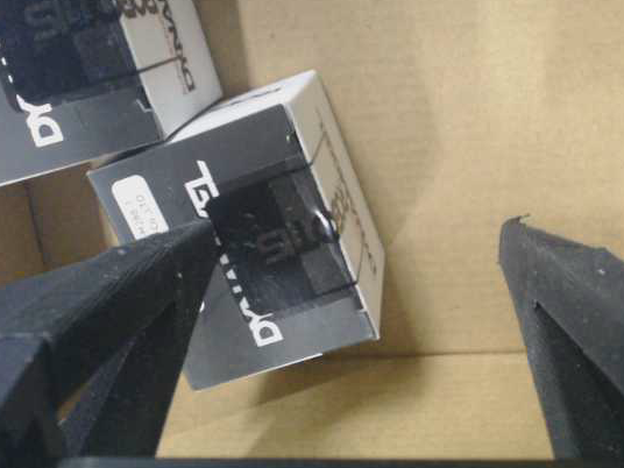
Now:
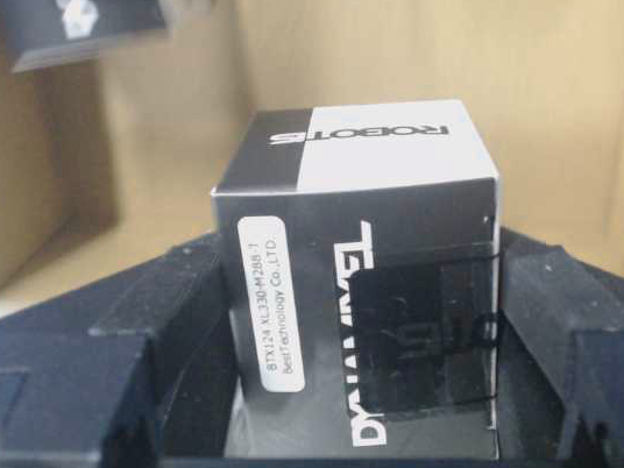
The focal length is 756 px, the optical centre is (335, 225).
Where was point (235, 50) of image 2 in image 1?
hidden
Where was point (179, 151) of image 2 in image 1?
hidden
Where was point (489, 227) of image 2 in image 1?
moved
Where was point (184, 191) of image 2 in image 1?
hidden
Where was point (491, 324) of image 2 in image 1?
moved
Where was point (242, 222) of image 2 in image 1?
moved
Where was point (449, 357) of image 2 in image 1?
moved
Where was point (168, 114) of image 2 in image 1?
hidden
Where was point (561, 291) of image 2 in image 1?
on the gripper
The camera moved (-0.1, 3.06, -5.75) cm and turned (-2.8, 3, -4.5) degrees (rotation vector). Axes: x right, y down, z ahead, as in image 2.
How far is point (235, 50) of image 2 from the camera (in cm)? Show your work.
Match in image 1: hidden, so can't triangulate
Estimated depth ≈ 27.0 cm
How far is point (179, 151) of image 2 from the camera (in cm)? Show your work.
Match in image 1: hidden, so can't triangulate
Estimated depth ≈ 28.5 cm
